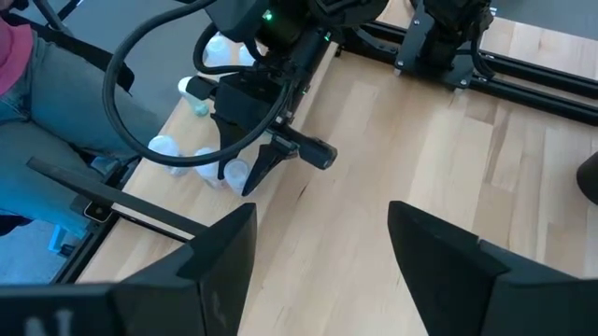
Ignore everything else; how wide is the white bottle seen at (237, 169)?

28 millimetres.

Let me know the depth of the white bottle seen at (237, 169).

355 millimetres.

